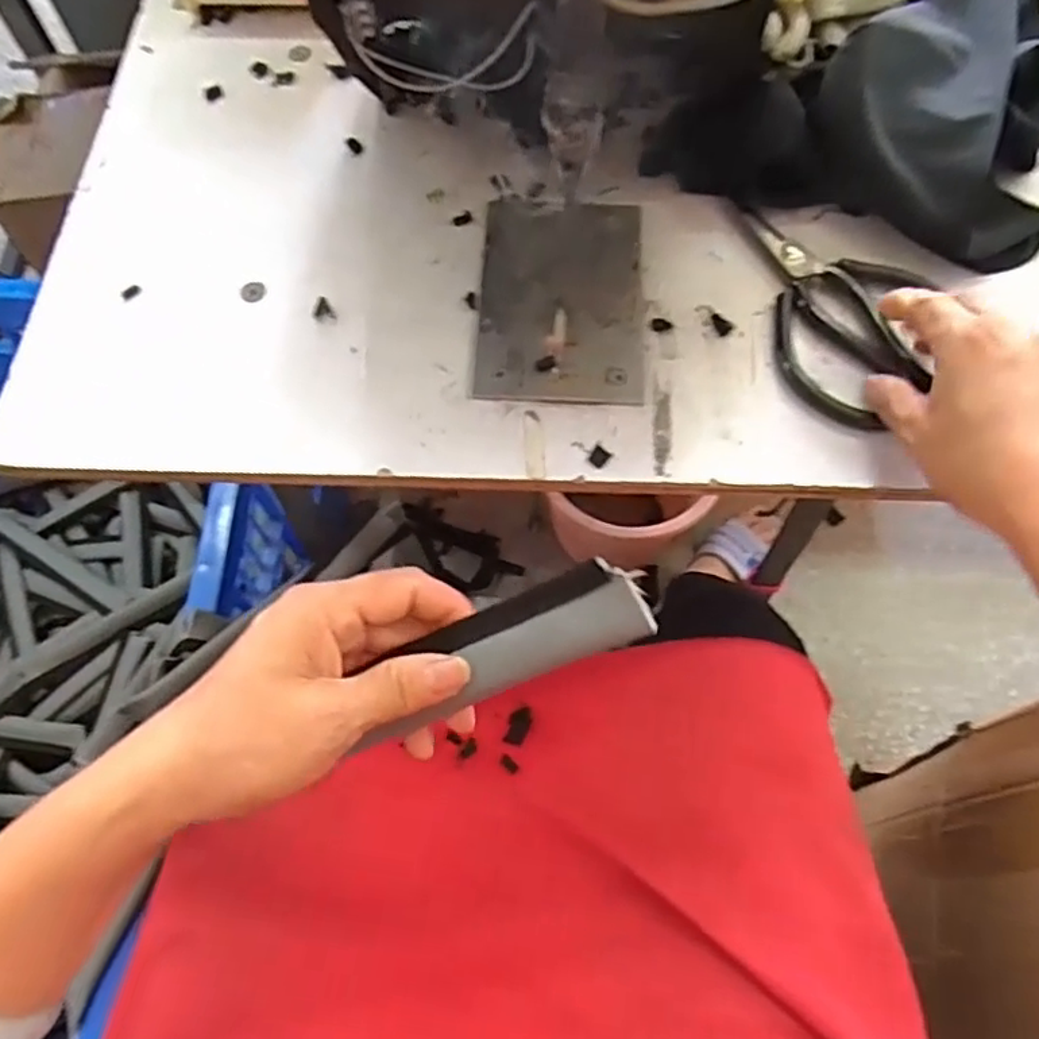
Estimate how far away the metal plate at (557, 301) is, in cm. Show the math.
Opposite edges: (557, 206), (557, 403)
Actual span: about 11.3 cm
Span in the image = 403 - 206 = 197 px
Focal length: about 760 px
Distance = focal length * actual span / span in the image = 760 * 11.3 / 197 = 43.6 cm
